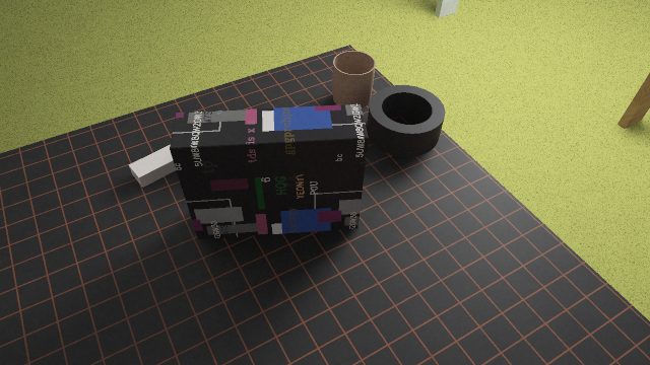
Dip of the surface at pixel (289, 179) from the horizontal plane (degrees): 90
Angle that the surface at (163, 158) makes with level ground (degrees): 1
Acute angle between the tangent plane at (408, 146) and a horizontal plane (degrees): 90
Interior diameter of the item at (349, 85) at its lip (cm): 6
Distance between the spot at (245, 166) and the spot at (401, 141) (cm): 27
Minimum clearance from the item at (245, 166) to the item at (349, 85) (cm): 18
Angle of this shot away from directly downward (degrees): 42
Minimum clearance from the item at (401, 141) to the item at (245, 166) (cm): 10
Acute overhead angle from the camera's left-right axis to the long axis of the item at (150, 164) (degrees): 41
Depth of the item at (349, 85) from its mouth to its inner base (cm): 6
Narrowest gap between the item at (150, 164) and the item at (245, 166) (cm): 8
